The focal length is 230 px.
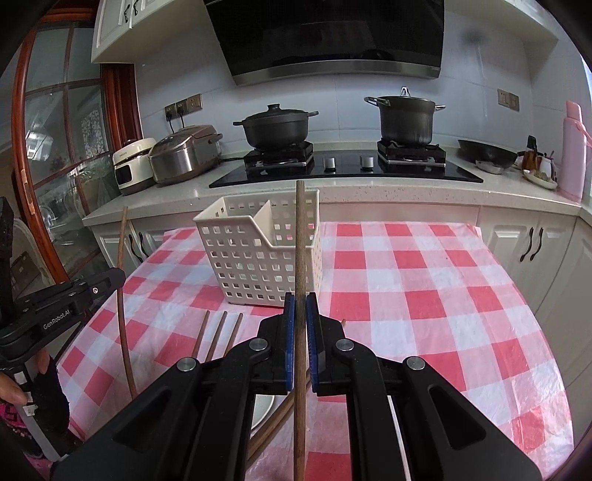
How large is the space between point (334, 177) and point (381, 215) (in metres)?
0.150

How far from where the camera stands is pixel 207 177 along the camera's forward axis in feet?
2.611

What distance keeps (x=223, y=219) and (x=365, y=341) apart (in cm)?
22.7

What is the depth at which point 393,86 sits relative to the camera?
79.2 cm

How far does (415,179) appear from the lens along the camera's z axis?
19.65 inches

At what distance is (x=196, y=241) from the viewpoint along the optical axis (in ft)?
1.831

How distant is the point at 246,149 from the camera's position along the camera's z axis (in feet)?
3.524

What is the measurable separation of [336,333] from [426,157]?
73.6 cm

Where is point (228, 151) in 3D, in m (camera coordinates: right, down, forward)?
(-0.360, -0.489, 1.091)

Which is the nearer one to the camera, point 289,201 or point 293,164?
point 289,201

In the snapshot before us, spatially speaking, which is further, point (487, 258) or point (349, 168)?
point (349, 168)

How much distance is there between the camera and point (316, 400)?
19.8 centimetres

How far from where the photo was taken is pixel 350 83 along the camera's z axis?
827 millimetres

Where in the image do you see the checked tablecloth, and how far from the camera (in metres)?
(426, 296), 0.300 metres

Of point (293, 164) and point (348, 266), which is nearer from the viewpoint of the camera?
point (348, 266)

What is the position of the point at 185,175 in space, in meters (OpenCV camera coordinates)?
(-0.445, -0.276, 0.802)

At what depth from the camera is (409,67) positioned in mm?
656

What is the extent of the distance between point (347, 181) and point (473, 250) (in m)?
0.329
